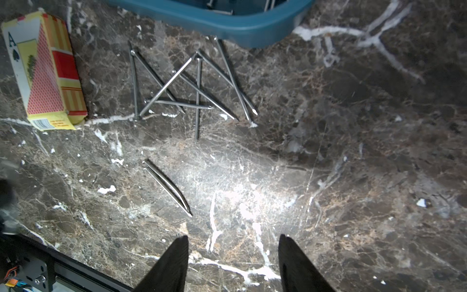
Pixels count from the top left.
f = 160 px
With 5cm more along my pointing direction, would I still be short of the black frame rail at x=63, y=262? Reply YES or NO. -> YES.
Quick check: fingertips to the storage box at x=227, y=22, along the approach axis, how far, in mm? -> About 33mm.
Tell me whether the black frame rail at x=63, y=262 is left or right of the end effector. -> For the black frame rail at x=63, y=262, it's left.
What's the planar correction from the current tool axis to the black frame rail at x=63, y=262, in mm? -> You'd move 278mm left and 187mm down.
